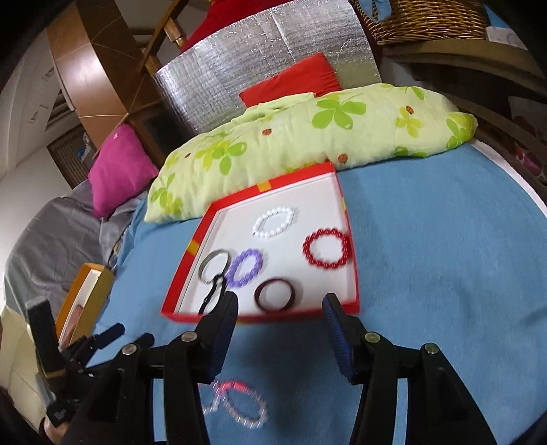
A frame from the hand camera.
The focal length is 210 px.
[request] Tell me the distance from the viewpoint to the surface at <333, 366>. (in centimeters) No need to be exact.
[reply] 16
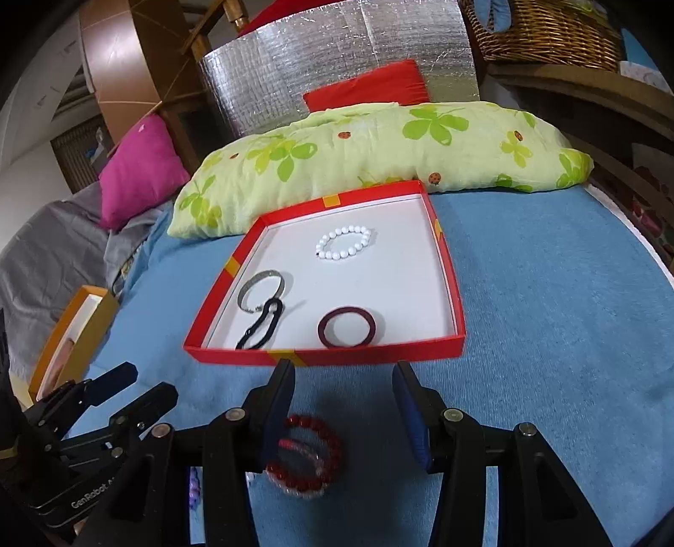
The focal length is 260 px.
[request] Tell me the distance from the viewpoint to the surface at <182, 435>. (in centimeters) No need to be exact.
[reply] 6
